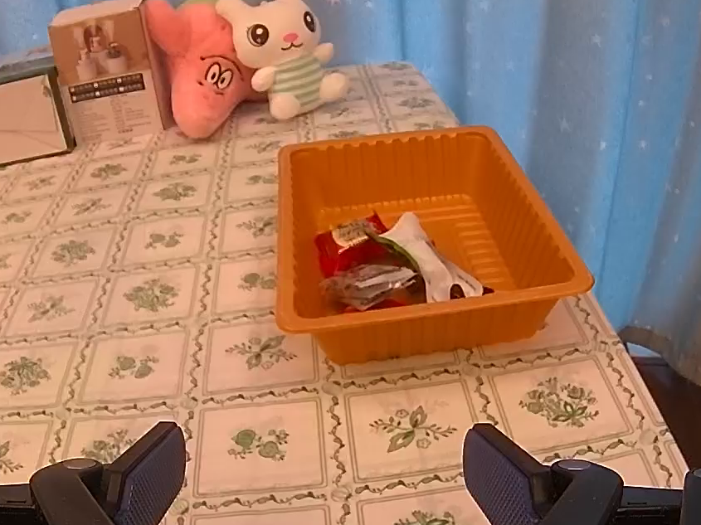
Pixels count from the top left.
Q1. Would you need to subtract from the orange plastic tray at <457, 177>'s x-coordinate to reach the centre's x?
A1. yes

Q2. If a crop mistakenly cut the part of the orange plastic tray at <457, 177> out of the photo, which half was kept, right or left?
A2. left

